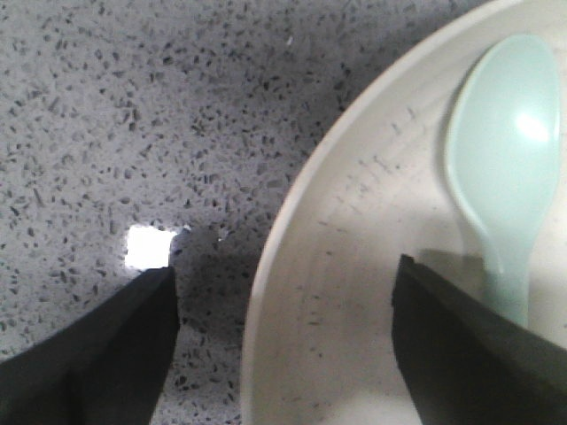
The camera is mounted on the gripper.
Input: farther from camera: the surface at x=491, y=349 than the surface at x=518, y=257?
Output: no
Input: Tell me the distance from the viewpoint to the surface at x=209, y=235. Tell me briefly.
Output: Approximately 0.130 meters.
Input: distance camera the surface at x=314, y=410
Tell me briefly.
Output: Roughly 0.126 meters from the viewpoint.
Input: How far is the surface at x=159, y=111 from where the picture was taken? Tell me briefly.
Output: Estimated at 0.129 meters.
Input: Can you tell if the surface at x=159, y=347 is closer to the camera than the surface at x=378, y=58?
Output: yes
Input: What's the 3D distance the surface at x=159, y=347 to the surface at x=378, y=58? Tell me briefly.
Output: Best guess: 0.098 meters.
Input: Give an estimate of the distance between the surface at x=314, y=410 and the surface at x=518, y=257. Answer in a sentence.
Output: It's about 0.073 meters.
